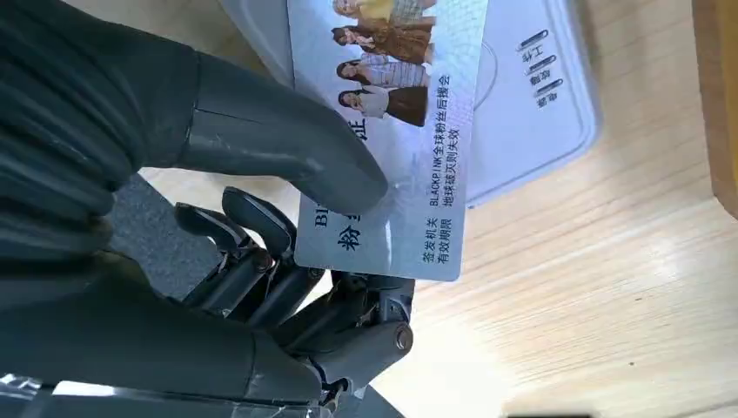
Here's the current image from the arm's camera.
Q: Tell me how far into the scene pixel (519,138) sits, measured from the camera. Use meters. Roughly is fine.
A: 0.14 meters or so.
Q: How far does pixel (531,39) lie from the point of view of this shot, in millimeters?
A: Roughly 120 millimeters from the viewpoint.
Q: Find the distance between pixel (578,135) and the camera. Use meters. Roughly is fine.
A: Roughly 0.14 meters.
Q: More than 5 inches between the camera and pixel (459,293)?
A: Yep
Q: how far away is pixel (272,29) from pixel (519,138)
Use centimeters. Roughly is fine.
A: Around 9 centimeters, point to point.
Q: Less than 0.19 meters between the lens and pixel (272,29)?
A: Yep
